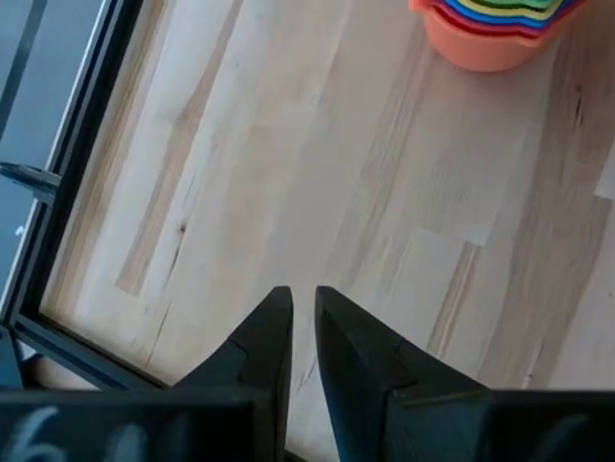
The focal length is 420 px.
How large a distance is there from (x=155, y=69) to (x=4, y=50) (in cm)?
172.8

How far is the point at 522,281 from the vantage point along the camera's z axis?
26.1 cm

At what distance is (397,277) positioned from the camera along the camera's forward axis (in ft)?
0.912

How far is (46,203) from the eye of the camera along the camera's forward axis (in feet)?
1.079

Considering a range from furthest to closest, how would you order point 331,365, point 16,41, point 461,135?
point 16,41, point 461,135, point 331,365

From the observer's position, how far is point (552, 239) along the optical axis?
259mm

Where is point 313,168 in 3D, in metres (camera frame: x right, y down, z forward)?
(0.003, -0.044, 0.299)

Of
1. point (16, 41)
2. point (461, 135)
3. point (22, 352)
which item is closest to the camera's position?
point (461, 135)

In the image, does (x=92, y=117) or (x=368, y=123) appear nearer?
(x=368, y=123)

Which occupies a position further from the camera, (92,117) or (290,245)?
(92,117)

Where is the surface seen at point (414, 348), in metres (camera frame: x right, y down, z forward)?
(0.018, 0.020, 0.073)

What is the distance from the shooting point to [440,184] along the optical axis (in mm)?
278

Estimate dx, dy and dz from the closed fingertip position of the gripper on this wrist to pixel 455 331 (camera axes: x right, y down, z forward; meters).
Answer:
(0.091, 0.043, 0.157)

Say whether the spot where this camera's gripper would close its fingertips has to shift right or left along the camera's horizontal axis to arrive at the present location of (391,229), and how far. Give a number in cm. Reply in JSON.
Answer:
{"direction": "right", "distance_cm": 5.5}

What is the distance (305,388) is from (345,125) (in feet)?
0.606

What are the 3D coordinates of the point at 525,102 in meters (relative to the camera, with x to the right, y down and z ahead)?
(0.135, -0.080, 0.271)

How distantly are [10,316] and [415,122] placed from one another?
36.1cm

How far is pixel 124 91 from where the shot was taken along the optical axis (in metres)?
0.347

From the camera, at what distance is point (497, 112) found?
0.898ft

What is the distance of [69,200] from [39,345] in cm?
12.4

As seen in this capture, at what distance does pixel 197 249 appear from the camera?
1.033 ft

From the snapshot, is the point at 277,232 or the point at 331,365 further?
the point at 277,232

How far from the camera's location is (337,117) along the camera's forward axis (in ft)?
0.980

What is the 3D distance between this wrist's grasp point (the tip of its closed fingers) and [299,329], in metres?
0.187

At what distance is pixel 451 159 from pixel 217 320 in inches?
7.79

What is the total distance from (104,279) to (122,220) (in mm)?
52

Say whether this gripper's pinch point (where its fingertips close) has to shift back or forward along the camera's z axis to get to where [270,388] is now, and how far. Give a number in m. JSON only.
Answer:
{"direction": "back", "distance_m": 0.050}
